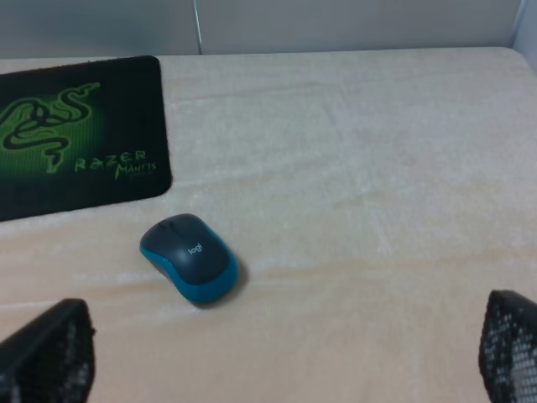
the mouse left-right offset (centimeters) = left by 7
